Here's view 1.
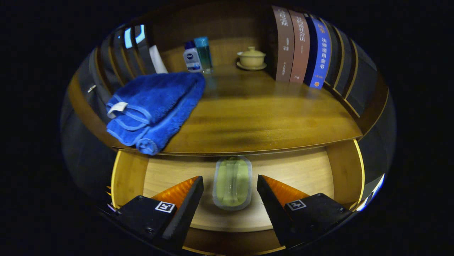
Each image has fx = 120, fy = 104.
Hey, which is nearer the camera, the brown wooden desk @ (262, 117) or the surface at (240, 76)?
the brown wooden desk @ (262, 117)

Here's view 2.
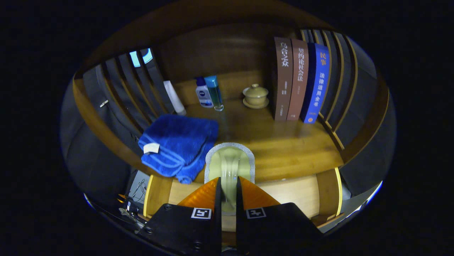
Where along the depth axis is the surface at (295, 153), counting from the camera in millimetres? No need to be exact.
226 millimetres

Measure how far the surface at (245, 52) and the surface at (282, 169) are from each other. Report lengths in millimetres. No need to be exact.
390 millimetres

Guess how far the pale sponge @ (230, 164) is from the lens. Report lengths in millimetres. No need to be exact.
140 millimetres

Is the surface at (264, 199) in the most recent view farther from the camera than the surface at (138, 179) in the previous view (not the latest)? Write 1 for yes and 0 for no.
0

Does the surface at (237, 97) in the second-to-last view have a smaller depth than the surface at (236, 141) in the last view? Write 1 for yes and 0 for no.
1

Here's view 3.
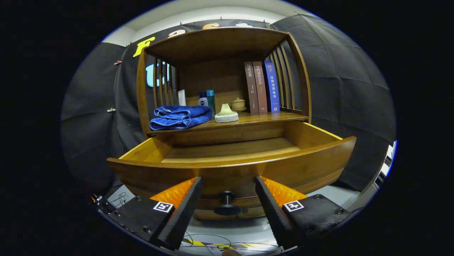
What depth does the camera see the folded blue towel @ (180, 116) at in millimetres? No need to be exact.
327 millimetres

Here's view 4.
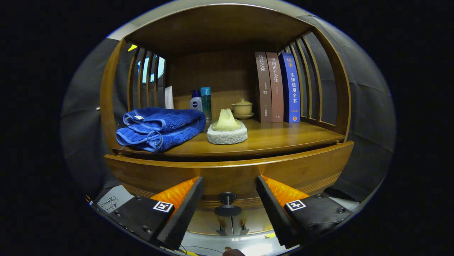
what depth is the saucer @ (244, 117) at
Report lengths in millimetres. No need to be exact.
391 millimetres

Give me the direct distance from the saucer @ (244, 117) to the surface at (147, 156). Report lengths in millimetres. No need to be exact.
321 millimetres

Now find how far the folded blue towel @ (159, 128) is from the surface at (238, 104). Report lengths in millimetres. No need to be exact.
276 millimetres

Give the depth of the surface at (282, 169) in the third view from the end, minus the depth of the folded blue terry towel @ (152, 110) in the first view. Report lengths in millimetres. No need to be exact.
84 millimetres

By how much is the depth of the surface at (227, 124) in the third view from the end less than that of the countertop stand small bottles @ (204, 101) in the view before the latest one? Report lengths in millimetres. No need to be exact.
220 millimetres

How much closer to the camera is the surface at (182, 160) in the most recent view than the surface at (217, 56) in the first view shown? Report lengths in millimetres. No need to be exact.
140 millimetres

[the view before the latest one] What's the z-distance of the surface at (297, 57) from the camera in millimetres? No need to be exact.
254 millimetres

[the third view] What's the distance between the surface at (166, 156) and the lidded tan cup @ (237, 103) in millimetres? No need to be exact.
403 millimetres

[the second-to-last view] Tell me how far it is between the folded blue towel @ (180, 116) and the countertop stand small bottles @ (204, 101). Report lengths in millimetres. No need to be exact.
262 millimetres

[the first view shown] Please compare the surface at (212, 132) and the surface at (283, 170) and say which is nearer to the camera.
the surface at (212, 132)

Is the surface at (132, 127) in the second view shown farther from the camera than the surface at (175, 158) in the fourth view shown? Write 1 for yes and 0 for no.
1

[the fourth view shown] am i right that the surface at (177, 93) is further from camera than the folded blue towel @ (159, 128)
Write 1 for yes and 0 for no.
1

